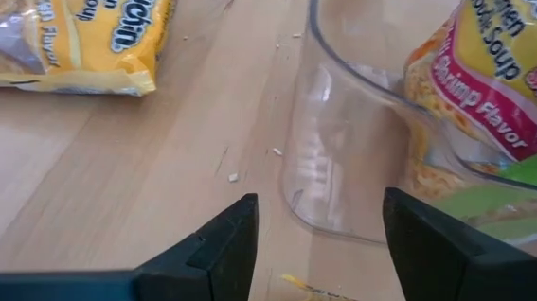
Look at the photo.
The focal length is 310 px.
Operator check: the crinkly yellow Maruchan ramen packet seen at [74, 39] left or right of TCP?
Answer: Left.
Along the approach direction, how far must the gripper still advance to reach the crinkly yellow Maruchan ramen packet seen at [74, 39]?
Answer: 7.9 centimetres.
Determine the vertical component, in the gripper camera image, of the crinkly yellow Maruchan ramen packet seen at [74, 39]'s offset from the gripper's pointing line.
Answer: Up: 5.8 centimetres.
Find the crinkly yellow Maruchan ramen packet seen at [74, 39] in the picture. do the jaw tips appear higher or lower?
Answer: Lower.
